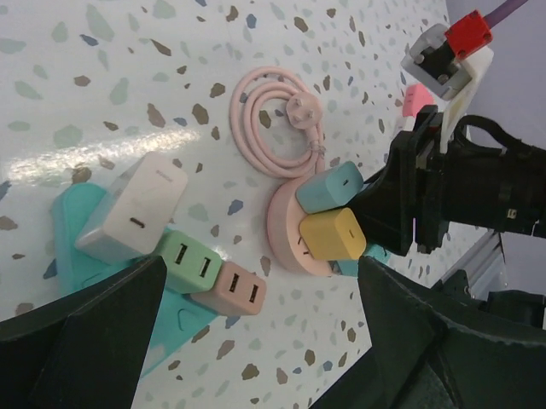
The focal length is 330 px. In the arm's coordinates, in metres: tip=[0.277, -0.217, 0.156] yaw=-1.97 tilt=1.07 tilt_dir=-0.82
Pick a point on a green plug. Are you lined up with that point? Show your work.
Green plug: at (188, 260)
Going straight down, the gripper lands at: (197, 254)
Offset right in the picture ≈ -0.006 m
Offset up in the picture ≈ -0.004 m
Picture right, in the arm's axes = (cos(yaw), sin(yaw)) = (cos(-1.97), sin(-1.97)) = (-0.389, -0.921)
Picture up, in the arm's axes = (-sin(yaw), cos(yaw)) = (0.921, -0.389)
Move = offset right × picture right + offset up × picture up = -0.006 × (-0.389, -0.921) + (-0.004) × (0.921, -0.389) = (-0.001, 0.007) m
Goal = tip + move = (0.277, -0.217) + (-0.001, 0.007) = (0.276, -0.210) m
Length of the move = √((-0.001)² + 0.007²) = 0.007 m
Lined up (within 0.02 m)? 0.007 < 0.02, so yes
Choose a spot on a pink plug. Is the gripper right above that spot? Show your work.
Pink plug: at (235, 290)
Going straight down, the gripper lands at: (197, 254)
Offset right in the picture ≈ 0.027 m
Offset up in the picture ≈ -0.025 m
Picture right, in the arm's axes = (cos(yaw), sin(yaw)) = (cos(-1.97), sin(-1.97)) = (-0.389, -0.921)
Picture up, in the arm's axes = (-sin(yaw), cos(yaw)) = (0.921, -0.389)
Move = offset right × picture right + offset up × picture up = 0.027 × (-0.389, -0.921) + (-0.025) × (0.921, -0.389) = (-0.034, -0.015) m
Goal = tip + move = (0.277, -0.217) + (-0.034, -0.015) = (0.243, -0.232) m
Length of the move = √((-0.034)² + (-0.015)²) = 0.037 m
Lined up (within 0.02 m)? 0.037 ≥ 0.02, so no
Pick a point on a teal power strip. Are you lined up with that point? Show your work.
Teal power strip: at (75, 223)
Going straight down, the gripper lands at: (197, 254)
Offset right in the picture ≈ -0.062 m
Offset up in the picture ≈ 0.017 m
Picture right, in the arm's axes = (cos(yaw), sin(yaw)) = (cos(-1.97), sin(-1.97)) = (-0.389, -0.921)
Picture up, in the arm's axes = (-sin(yaw), cos(yaw)) = (0.921, -0.389)
Move = offset right × picture right + offset up × picture up = -0.062 × (-0.389, -0.921) + 0.017 × (0.921, -0.389) = (0.040, 0.050) m
Goal = tip + move = (0.277, -0.217) + (0.040, 0.050) = (0.317, -0.167) m
Length of the move = √(0.040² + 0.050²) = 0.064 m
Lined up (within 0.02 m)? 0.064 ≥ 0.02, so no
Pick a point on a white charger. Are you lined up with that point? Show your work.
White charger: at (132, 213)
Going straight down, the gripper lands at: (197, 254)
Offset right in the picture ≈ -0.041 m
Offset up in the picture ≈ 0.023 m
Picture right, in the arm's axes = (cos(yaw), sin(yaw)) = (cos(-1.97), sin(-1.97)) = (-0.389, -0.921)
Picture up, in the arm's axes = (-sin(yaw), cos(yaw)) = (0.921, -0.389)
Move = offset right × picture right + offset up × picture up = -0.041 × (-0.389, -0.921) + 0.023 × (0.921, -0.389) = (0.037, 0.029) m
Goal = tip + move = (0.277, -0.217) + (0.037, 0.029) = (0.314, -0.188) m
Length of the move = √(0.037² + 0.029²) = 0.047 m
Lined up (within 0.02 m)? 0.047 ≥ 0.02, so no
